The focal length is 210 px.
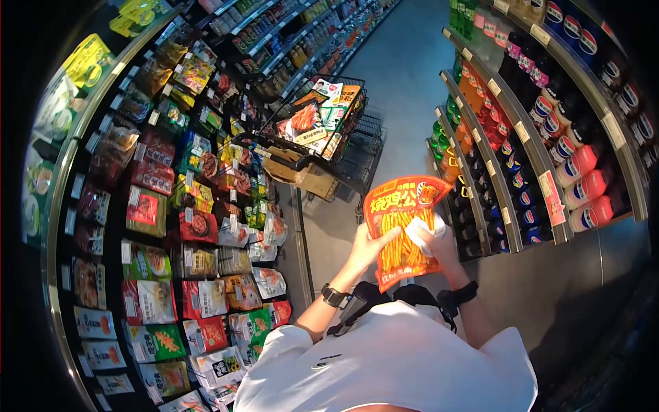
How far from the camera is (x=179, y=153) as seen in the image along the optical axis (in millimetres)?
884

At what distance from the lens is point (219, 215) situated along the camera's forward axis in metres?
1.115

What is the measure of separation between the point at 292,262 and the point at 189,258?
2.956ft

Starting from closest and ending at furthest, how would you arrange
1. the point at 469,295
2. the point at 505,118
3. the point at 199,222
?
the point at 469,295 → the point at 505,118 → the point at 199,222

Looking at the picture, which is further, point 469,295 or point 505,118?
point 505,118

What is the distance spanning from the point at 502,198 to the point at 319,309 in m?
0.768

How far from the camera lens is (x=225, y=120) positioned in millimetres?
1372

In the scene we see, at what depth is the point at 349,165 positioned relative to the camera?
1407mm

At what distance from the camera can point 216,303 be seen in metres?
0.789

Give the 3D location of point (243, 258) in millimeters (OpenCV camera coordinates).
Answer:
(-615, 287, 1159)

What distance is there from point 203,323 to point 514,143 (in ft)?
4.932

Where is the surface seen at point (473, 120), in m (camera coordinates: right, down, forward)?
(0.585, -0.410, 0.758)

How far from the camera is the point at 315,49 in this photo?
1637mm

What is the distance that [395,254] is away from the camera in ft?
1.579

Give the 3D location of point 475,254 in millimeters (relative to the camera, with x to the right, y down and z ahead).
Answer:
(771, 256, 1053)

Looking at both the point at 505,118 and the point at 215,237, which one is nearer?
the point at 505,118

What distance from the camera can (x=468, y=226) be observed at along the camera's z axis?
1102 mm

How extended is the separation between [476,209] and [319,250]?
1.241 metres

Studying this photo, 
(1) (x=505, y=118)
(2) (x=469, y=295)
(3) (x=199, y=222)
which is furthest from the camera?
(3) (x=199, y=222)

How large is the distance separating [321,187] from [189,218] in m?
0.661

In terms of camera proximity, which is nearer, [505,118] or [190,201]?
[505,118]

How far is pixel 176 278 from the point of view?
0.776m

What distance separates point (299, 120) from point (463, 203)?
104.3 cm
